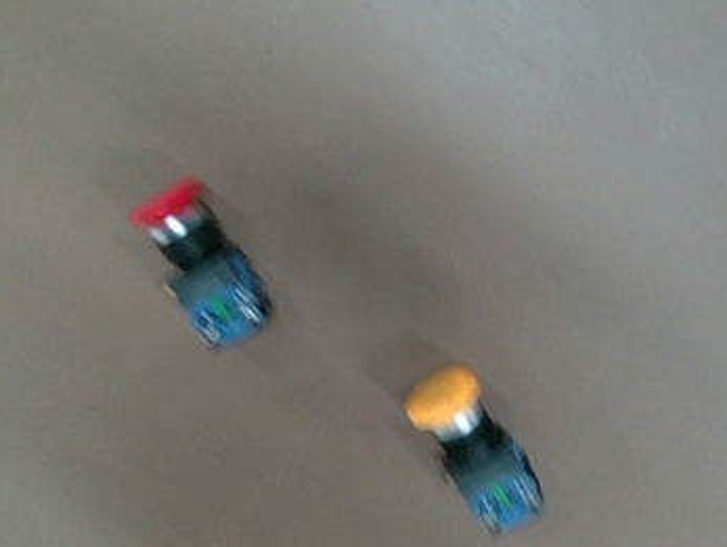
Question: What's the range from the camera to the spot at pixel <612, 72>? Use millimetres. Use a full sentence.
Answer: The distance from the camera to the spot at pixel <612, 72> is 379 mm.

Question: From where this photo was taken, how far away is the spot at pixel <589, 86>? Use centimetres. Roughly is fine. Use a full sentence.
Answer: The distance from the camera to the spot at pixel <589, 86> is 38 cm.

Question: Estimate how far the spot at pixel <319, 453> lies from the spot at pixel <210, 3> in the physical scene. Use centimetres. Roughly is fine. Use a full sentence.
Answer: The estimated distance from the spot at pixel <319, 453> to the spot at pixel <210, 3> is 24 cm.

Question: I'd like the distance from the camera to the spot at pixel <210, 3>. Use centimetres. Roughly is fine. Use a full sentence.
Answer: From the lens, the spot at pixel <210, 3> is about 38 cm away.

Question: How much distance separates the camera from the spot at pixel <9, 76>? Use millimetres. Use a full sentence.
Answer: Looking through the camera, the spot at pixel <9, 76> is about 401 mm away.

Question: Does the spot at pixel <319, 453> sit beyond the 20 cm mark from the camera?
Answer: Yes.

